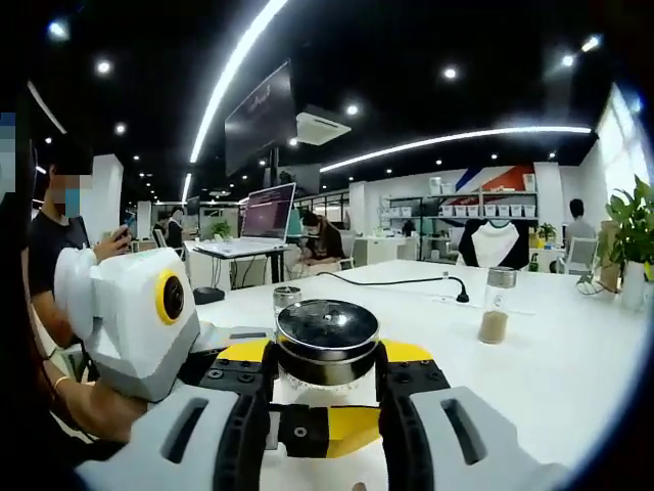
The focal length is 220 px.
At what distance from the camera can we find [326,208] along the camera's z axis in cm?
589.2

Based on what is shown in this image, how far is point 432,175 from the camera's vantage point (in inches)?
199.22

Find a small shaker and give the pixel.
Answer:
[286, 299]

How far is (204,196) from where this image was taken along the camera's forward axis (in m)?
5.222

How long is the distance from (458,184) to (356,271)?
5175 mm

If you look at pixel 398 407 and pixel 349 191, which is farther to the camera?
pixel 349 191

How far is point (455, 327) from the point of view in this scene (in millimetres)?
332

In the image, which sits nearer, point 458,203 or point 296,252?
point 296,252

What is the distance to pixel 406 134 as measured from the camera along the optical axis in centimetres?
365.2

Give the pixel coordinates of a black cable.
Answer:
(407, 282)

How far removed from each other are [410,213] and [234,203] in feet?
15.040

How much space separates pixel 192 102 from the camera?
7.143 ft

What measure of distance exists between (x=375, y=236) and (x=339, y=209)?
1940mm

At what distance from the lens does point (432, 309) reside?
0.438 m

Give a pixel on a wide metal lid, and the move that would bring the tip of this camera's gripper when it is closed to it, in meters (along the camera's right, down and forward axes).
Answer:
[327,329], offset (-0.010, -0.012, -0.024)

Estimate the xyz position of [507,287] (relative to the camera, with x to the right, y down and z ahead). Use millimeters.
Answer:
(278, 65, 236)

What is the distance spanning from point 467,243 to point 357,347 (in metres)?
1.288

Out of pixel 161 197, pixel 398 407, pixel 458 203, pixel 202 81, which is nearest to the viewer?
pixel 398 407

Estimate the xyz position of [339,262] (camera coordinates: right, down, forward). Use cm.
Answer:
(16.5, 19.0, 240.8)

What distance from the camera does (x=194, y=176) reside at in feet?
15.988
